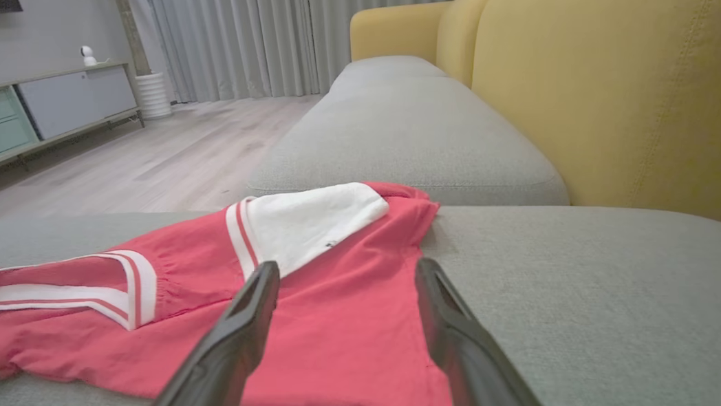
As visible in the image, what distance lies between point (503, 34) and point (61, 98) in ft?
8.022

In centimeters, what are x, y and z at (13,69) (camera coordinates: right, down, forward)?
(-219.6, -85.6, 204.3)

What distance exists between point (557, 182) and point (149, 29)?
411.3cm

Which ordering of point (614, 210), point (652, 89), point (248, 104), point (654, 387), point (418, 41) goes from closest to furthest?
point (654, 387) → point (614, 210) → point (652, 89) → point (418, 41) → point (248, 104)

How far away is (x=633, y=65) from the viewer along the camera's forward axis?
471 mm

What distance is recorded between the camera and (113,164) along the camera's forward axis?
1899 mm

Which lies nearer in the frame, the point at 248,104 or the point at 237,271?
the point at 237,271

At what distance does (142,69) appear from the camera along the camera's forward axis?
9.795 ft

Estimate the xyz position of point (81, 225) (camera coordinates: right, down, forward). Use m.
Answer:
(-0.336, 0.026, 0.385)

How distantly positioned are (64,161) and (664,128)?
2.774m

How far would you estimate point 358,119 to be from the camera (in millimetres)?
801

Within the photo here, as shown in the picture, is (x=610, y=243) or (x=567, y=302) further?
(x=610, y=243)

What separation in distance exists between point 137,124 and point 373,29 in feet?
6.971

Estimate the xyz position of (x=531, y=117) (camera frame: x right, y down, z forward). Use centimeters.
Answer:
(37.6, -18.7, 79.0)

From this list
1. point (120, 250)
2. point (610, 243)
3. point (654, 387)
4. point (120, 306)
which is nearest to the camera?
point (654, 387)

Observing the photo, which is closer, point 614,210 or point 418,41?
point 614,210

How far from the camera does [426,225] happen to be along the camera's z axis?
28.3cm

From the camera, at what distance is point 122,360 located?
175 mm

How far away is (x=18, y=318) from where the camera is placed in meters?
0.207

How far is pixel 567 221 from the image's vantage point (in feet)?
1.128

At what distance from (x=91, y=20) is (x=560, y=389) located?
3682 millimetres

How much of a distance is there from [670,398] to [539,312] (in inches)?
2.96

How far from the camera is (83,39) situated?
2581mm
